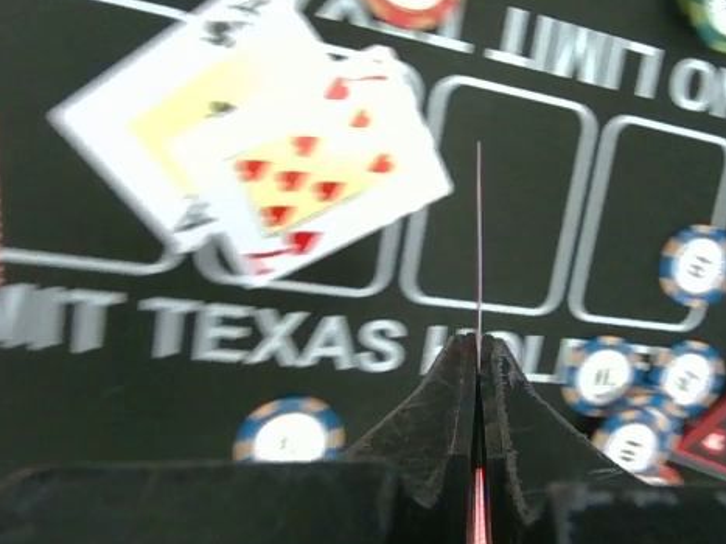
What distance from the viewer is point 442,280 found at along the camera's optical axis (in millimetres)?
284

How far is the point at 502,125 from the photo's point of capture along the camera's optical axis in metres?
0.274

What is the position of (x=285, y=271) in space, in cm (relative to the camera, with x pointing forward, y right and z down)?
(27.3, -2.9, 0.0)

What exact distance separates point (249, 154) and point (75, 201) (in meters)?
0.061

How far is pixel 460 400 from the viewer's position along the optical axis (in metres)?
0.103

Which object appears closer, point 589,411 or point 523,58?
point 523,58

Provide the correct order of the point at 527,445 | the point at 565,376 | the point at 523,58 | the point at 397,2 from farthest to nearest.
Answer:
the point at 565,376 > the point at 523,58 > the point at 397,2 > the point at 527,445

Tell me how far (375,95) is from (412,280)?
0.248 ft

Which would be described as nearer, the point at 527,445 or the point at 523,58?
the point at 527,445

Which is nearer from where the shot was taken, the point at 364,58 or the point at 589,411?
the point at 364,58

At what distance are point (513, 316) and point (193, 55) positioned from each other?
0.535 ft

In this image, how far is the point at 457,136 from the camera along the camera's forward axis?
272mm

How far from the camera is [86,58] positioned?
24.7 centimetres

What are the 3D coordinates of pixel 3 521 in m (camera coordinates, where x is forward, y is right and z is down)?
(0.038, -0.018, 0.013)

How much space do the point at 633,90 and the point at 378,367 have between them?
163 mm

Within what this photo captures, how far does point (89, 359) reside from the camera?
26.9 cm

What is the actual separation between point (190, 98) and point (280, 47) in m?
0.037

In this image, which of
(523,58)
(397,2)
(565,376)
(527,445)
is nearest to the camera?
(527,445)

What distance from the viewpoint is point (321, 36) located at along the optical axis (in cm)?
25.7

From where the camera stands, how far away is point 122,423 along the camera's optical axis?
0.906 feet

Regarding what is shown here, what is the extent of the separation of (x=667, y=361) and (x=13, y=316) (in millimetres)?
273

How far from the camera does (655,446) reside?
0.997 feet

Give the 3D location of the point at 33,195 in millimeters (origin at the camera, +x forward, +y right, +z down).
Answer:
(254, -111, -26)
